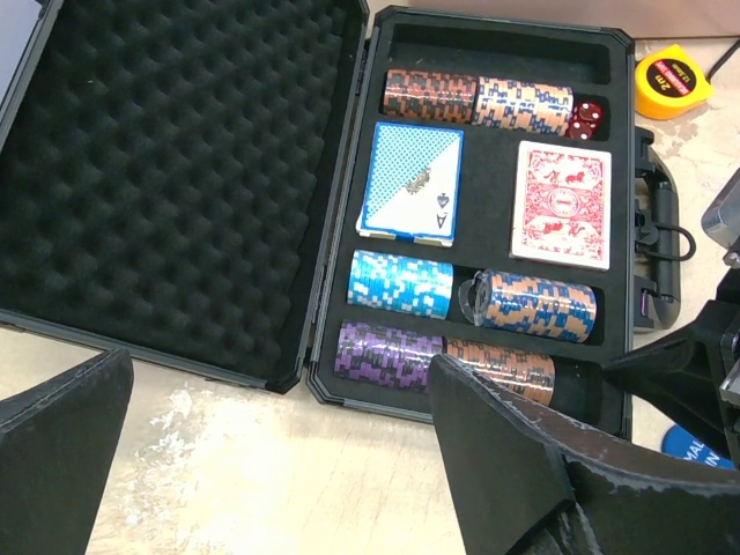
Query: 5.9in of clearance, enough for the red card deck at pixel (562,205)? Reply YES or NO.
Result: YES
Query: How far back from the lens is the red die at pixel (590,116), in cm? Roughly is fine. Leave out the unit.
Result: 38
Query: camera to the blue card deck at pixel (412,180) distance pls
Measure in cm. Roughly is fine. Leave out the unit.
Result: 36
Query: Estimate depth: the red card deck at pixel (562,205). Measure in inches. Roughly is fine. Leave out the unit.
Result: 14
